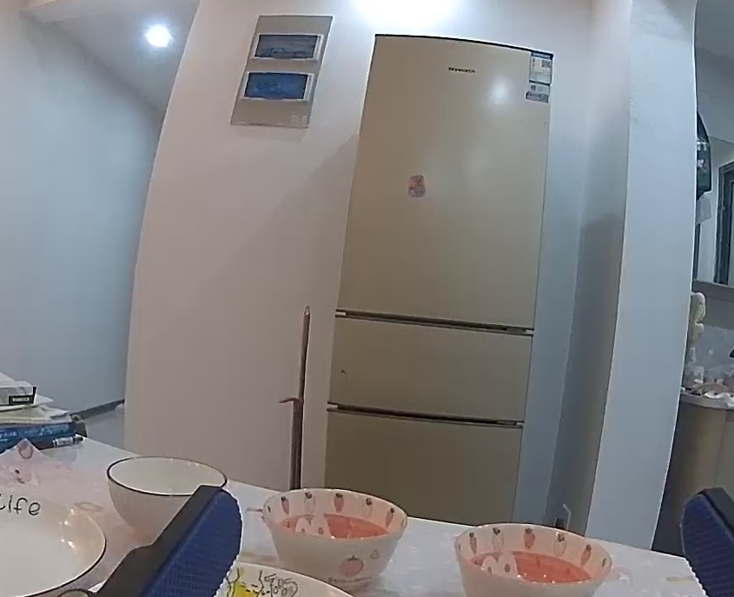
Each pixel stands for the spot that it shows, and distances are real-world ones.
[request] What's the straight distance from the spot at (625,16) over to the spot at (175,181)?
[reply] around 68.7 in
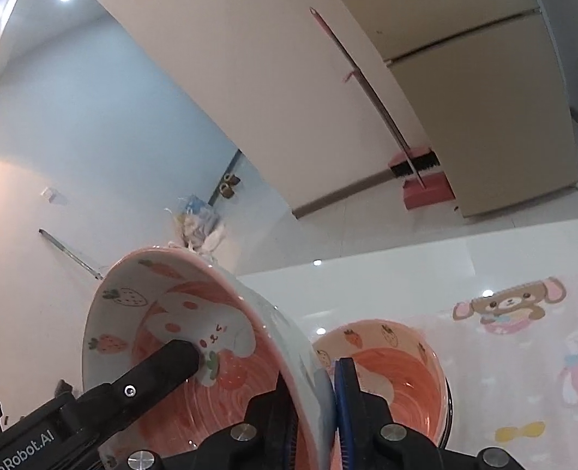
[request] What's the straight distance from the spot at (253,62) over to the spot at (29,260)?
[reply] around 71.6 in
